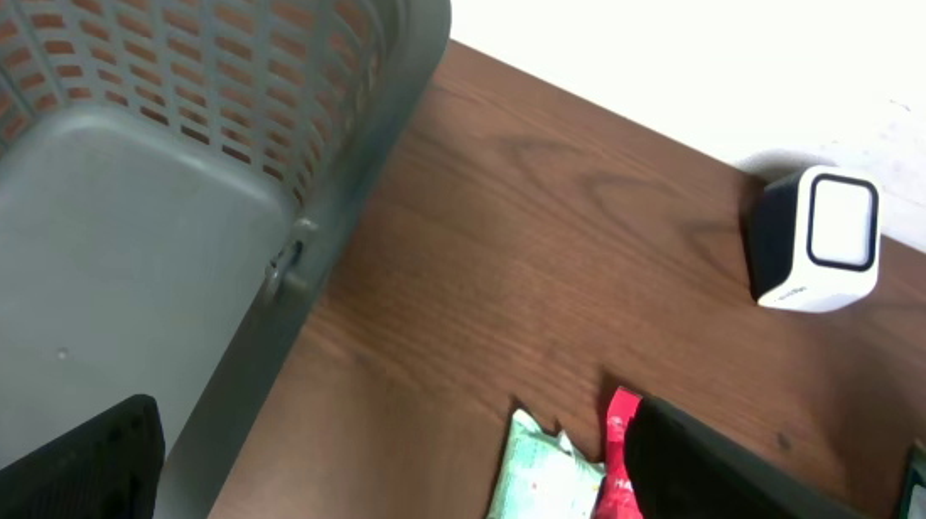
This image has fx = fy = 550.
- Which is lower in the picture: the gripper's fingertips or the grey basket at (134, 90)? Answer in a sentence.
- The gripper's fingertips are lower in the picture.
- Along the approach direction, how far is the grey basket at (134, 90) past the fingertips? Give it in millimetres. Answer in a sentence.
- To be level with the grey basket at (134, 90), the gripper must still advance 365 millimetres.
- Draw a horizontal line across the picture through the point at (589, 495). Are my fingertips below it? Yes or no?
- No.
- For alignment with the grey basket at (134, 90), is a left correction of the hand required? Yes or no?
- Yes.
